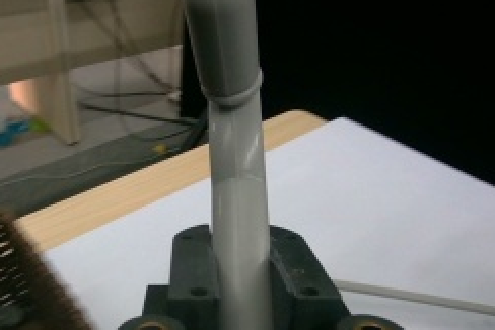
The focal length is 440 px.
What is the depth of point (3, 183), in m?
1.684
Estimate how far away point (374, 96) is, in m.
1.211
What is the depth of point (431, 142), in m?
1.128
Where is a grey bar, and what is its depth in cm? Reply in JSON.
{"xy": [240, 239], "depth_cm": 9.8}
